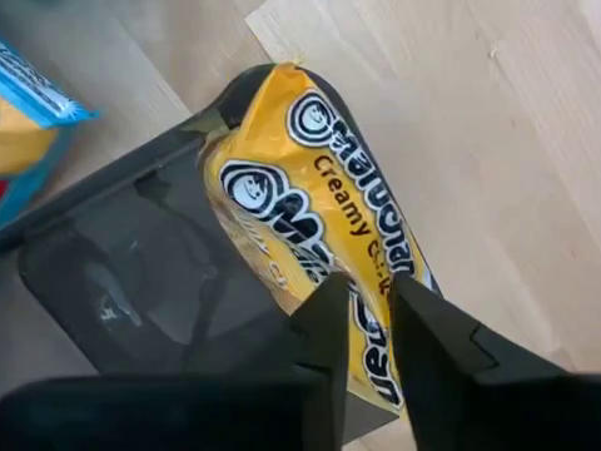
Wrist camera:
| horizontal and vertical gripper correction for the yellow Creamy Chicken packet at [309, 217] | Left by 2 centimetres, up by 2 centimetres |
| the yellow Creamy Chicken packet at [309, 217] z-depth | 11 centimetres |
